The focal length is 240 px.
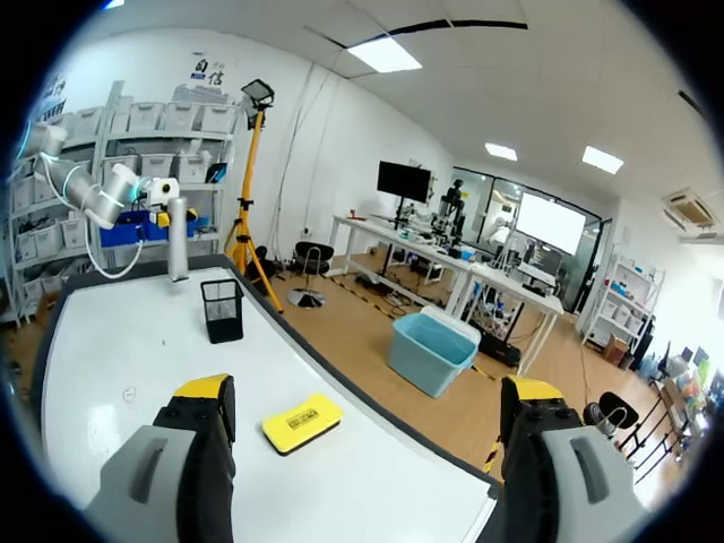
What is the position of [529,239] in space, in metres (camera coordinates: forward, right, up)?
(1.745, 1.436, 0.334)

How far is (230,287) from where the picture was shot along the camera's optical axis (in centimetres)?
42.1

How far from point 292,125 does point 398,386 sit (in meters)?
2.794

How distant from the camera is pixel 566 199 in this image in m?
3.718

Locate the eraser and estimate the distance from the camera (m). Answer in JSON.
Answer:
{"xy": [302, 422], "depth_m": 0.261}

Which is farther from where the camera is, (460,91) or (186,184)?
(460,91)

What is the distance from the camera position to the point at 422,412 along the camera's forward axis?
1237 mm

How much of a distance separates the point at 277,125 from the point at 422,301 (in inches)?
98.98

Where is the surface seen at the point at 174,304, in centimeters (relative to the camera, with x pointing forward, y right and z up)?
(42.7, -45.9, -6.6)

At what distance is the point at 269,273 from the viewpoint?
83.33 inches

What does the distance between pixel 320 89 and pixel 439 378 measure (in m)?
3.255

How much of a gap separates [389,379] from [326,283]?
1.461m

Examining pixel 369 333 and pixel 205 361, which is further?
pixel 369 333

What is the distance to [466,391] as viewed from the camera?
4.757 ft

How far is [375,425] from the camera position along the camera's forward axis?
30.9cm

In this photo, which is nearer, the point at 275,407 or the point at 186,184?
the point at 275,407

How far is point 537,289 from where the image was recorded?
5.042ft

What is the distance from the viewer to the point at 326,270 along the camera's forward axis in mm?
2065
